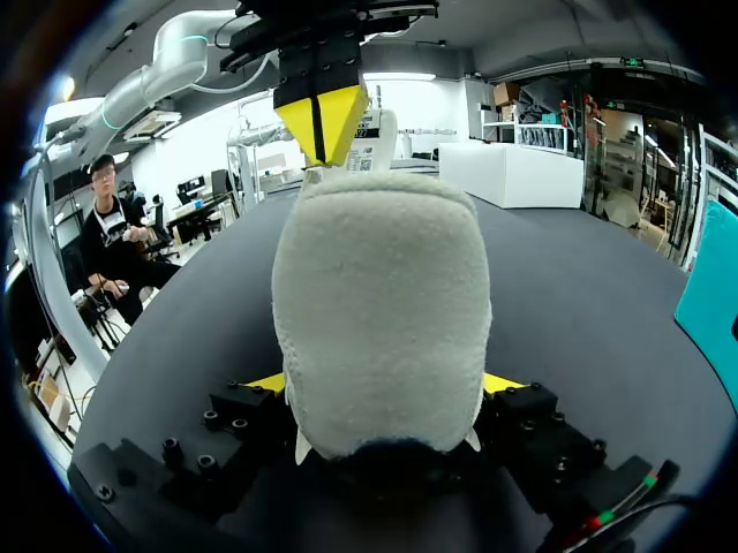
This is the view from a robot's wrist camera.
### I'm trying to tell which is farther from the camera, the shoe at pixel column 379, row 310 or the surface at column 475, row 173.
the surface at column 475, row 173

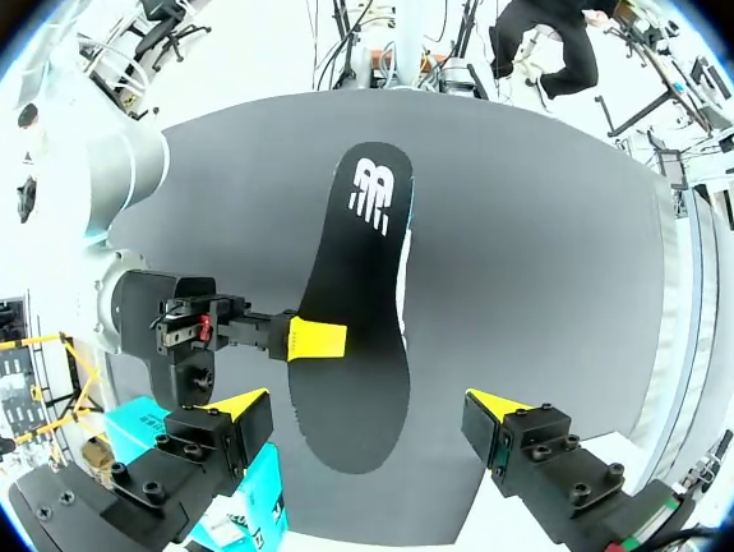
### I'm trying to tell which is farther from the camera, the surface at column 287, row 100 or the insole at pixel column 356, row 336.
the surface at column 287, row 100

